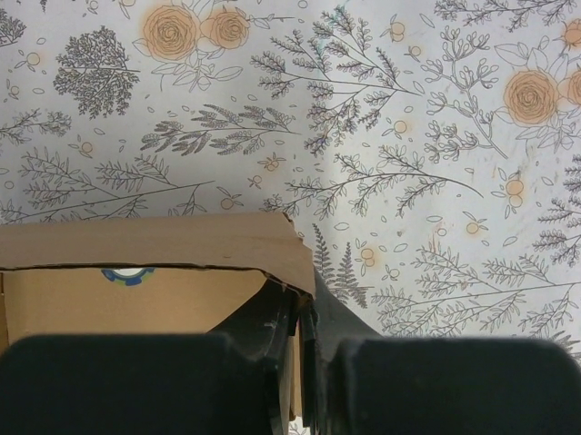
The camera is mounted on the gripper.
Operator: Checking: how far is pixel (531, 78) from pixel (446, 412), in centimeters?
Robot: 31.7 centimeters
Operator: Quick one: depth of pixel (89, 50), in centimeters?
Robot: 28.0 centimeters
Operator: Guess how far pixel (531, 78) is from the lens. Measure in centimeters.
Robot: 27.8 centimeters
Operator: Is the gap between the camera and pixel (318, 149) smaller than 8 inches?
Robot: no
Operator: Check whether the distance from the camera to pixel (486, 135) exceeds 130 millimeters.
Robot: yes
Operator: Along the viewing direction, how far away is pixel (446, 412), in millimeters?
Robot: 29 millimeters
